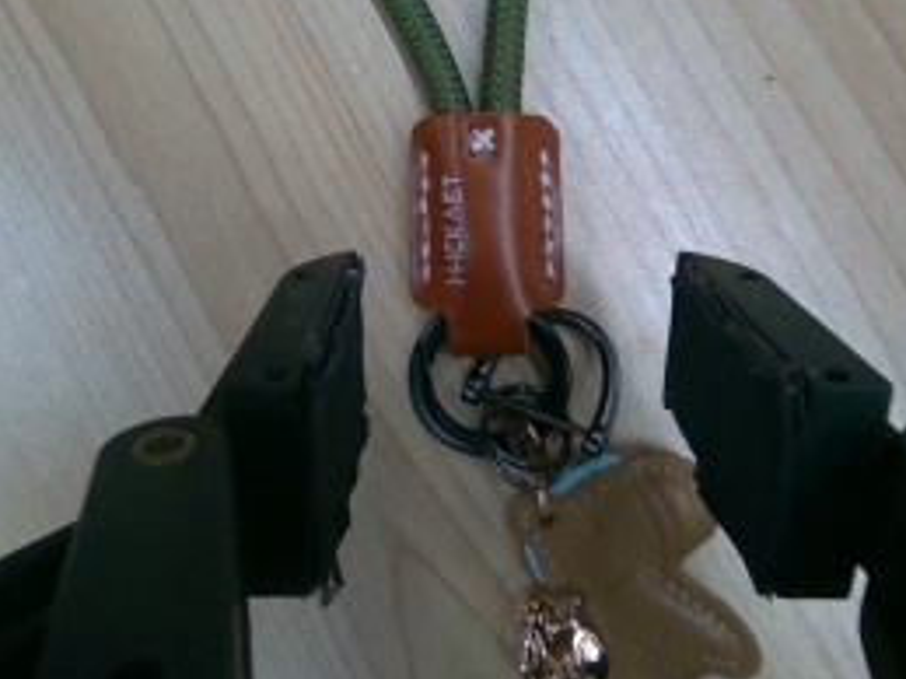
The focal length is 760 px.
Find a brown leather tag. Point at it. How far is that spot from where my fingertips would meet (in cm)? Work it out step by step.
Where the fingertips would meet: at (513, 313), depth ≈ 11.2 cm
Brown leather tag: at (487, 183), depth ≈ 12.3 cm
Forward = object depth − fingertip depth = 12.3 − 11.2 = 1.1 cm
Right of the fingertips ≈ -0.3 cm
Down from the fingertips ≈ -2.0 cm
Distance = √(forward² + right² + down²) = √(1.1² + (-0.3)² + (-2.0)²) = 2.3 cm
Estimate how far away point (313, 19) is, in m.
0.138
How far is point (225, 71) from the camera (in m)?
0.138
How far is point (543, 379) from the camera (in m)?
0.134
